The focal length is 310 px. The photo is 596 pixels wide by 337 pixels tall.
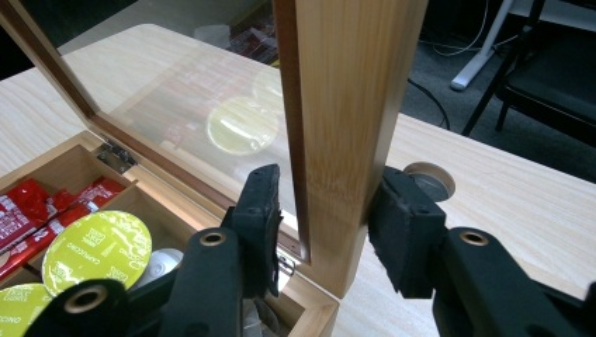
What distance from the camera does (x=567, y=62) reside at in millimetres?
834

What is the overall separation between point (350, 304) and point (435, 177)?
161 millimetres

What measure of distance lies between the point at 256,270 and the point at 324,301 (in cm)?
8.7

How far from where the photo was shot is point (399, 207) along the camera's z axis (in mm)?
74

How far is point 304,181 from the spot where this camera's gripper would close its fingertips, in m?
0.026

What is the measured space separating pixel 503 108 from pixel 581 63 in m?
0.344

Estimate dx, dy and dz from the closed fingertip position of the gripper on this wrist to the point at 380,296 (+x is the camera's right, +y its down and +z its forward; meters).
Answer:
(0.052, 0.088, 0.110)

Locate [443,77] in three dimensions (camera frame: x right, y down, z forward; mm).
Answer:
(750, -464, 1562)

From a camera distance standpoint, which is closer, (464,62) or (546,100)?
(546,100)

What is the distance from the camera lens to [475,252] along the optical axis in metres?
0.062

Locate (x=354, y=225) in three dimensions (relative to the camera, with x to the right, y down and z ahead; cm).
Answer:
(1.7, 1.7, 8.9)

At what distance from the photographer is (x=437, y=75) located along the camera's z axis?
1583 millimetres

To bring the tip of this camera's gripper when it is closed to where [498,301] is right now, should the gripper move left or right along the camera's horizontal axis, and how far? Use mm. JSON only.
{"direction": "right", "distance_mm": 23}

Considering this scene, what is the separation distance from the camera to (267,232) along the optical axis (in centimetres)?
7.4

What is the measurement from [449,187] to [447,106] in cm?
127.9

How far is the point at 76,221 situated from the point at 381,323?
0.672 ft

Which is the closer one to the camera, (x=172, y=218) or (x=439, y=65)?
(x=172, y=218)

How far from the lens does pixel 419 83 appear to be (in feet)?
5.033

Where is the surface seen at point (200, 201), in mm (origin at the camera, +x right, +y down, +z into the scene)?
(-59, 20, 185)

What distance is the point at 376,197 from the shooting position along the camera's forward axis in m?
0.088

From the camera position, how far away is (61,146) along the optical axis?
22.5cm

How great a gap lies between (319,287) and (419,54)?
1859mm

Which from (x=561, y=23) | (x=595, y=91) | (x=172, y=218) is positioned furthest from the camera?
(x=561, y=23)

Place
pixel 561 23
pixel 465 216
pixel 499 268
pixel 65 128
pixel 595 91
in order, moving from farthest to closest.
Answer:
pixel 561 23 > pixel 595 91 > pixel 65 128 > pixel 465 216 > pixel 499 268

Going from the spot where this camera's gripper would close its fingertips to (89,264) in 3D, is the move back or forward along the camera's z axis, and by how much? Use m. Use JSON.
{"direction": "forward", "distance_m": 0.051}

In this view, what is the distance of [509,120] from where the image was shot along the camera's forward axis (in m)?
1.345
